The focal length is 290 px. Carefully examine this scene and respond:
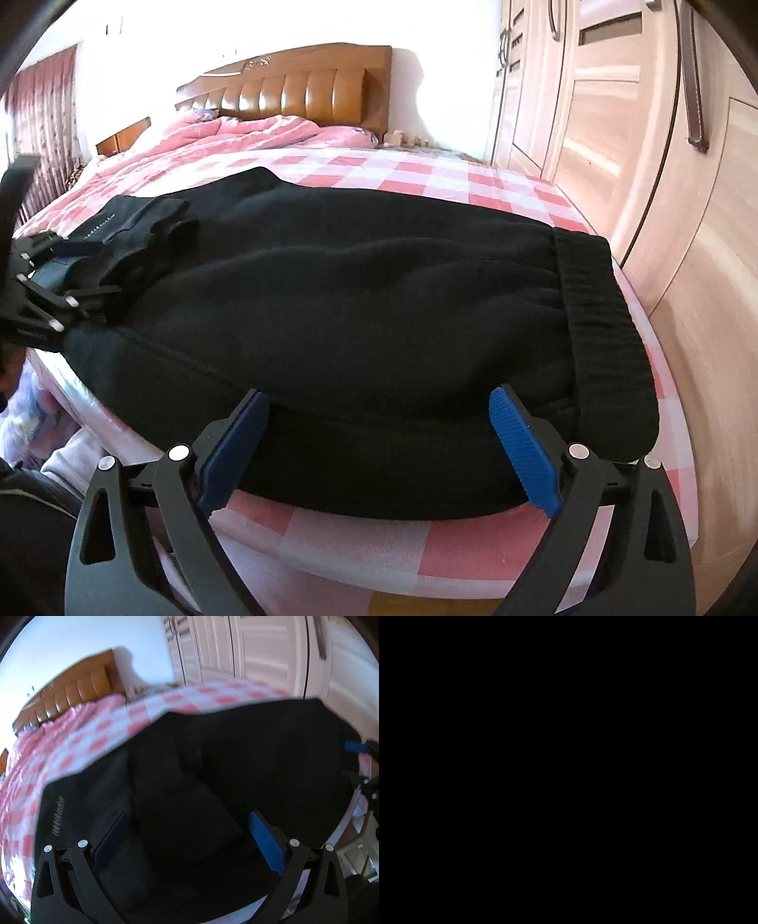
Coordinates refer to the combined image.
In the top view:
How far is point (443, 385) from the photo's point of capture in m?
0.115

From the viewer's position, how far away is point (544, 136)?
49.9cm

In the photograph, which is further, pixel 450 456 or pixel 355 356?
pixel 355 356

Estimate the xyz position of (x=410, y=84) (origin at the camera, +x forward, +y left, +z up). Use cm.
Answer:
(129.6, -16.4, 132.3)

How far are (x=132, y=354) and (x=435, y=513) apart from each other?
17.6 centimetres

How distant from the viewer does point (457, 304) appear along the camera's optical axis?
0.477ft

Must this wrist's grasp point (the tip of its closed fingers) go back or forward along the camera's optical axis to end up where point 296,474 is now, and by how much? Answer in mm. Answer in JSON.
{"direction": "back", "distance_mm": 31}

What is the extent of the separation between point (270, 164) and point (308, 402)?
0.463 metres

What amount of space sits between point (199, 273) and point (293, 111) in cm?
172.1

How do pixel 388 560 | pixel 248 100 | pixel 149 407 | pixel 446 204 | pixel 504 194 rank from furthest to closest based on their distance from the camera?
pixel 248 100 → pixel 504 194 → pixel 446 204 → pixel 149 407 → pixel 388 560

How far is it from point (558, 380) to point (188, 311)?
0.674 ft

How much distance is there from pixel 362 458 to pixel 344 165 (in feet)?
1.390

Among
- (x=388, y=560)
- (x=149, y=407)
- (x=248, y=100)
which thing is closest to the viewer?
(x=388, y=560)

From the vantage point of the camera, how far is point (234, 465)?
0.075 metres

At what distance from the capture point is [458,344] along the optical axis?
0.127m

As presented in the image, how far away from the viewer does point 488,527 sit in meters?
0.092

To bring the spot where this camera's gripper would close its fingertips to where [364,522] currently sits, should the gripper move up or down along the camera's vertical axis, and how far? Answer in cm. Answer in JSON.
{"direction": "down", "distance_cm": 4.7}

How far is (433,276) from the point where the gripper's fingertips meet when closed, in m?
0.071

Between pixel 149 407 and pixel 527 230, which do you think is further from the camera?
pixel 527 230

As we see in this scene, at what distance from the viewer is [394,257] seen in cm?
17.4

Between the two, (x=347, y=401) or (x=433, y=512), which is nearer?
(x=433, y=512)

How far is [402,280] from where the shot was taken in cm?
16.4

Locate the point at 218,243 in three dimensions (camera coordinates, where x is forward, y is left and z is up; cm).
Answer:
(21.7, 13.9, 6.1)

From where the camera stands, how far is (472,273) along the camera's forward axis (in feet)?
0.512

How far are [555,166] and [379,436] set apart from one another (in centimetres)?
59.0

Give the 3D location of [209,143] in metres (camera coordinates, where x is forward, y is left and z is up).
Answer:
(0.978, 0.771, 0.767)

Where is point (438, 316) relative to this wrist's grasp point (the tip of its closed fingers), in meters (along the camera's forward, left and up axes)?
(0.011, -0.027, 0.035)
